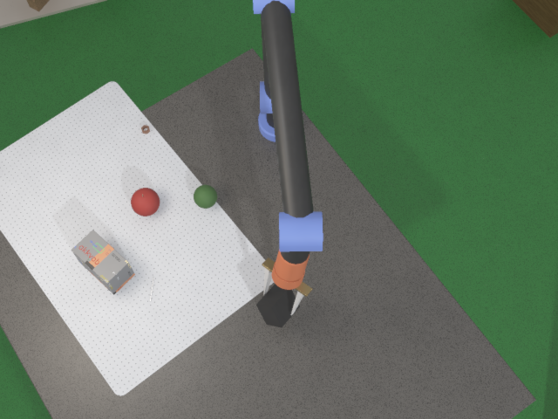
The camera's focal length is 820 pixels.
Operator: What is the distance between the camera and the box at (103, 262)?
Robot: 6.0 ft
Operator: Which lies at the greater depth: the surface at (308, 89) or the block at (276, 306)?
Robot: the surface at (308, 89)
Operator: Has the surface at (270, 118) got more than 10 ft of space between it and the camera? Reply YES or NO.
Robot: NO
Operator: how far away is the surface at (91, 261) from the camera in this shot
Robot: 6.0 ft
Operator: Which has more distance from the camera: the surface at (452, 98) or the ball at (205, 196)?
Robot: the surface at (452, 98)
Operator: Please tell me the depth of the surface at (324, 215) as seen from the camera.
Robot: 6.4 ft
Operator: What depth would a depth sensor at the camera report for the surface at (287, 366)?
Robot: 5.9 ft
